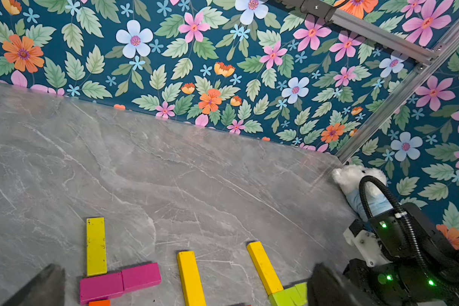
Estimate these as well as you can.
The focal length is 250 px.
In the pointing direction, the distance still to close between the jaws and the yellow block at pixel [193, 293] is 19 centimeters.
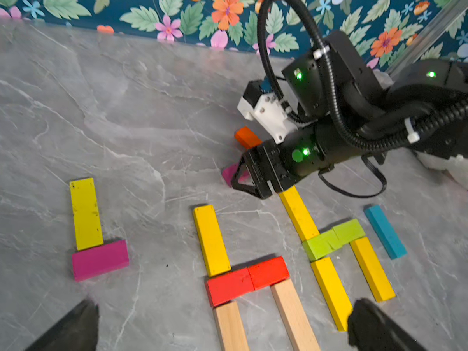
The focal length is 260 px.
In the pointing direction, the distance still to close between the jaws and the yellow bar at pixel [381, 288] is 22 centimeters.
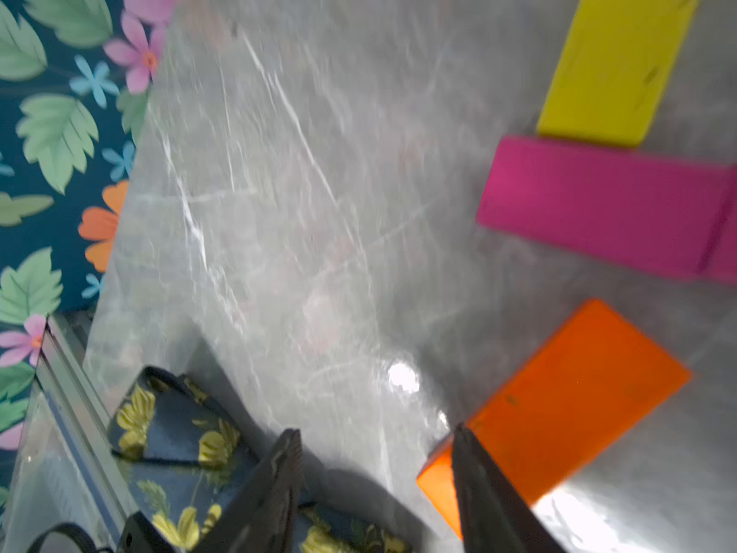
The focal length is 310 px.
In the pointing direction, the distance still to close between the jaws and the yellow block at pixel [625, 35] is 5 centimeters.
